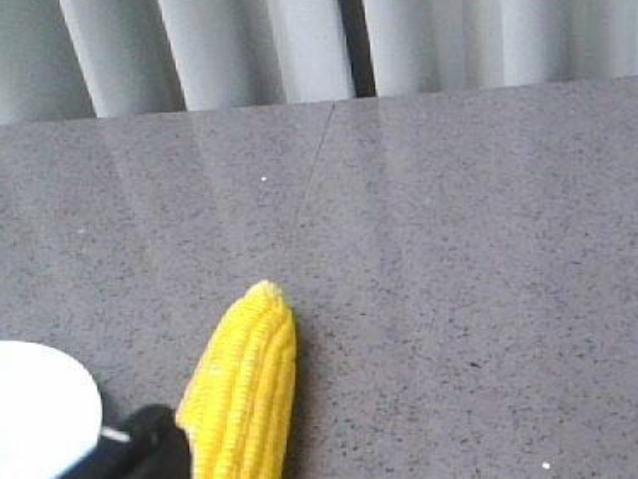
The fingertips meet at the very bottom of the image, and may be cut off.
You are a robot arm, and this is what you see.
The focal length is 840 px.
<question>Which way is the corn from the fingertips, left or right, and how far? Reply in plain English.</question>
<answer>I need to move sideways to line up with the corn, and the move is 8.2 centimeters left.</answer>
<question>If we only count the gripper's forward direction, how far is the corn from the fingertips? Reply in plain English.</question>
<answer>For the fingertips to be even with the corn, the arm must advance 21.1 centimeters.</answer>
